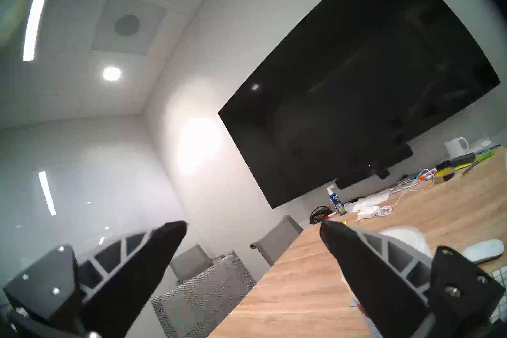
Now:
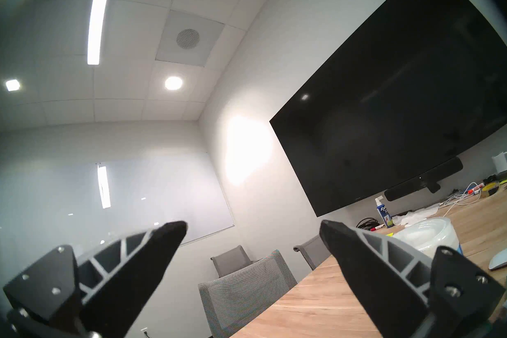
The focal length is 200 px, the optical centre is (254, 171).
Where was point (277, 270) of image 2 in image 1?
[235, 271]
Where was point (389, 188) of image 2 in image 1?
[339, 177]
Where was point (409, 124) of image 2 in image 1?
[358, 114]
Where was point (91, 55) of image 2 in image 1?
[26, 52]
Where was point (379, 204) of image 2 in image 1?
[330, 192]
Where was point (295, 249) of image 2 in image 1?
[251, 246]
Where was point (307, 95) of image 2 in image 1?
[257, 85]
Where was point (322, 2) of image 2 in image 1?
out of view
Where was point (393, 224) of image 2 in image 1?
[346, 211]
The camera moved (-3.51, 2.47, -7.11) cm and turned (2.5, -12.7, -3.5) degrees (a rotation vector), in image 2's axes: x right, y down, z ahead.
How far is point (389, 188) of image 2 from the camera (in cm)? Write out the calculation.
Same point in image 1: (339, 177)
Lens distortion: too large to triangulate
Depth by eye ~ 115.4 cm
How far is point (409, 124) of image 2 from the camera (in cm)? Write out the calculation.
Same point in image 1: (358, 114)
Lens distortion: too large to triangulate
Depth by eye ~ 101.9 cm
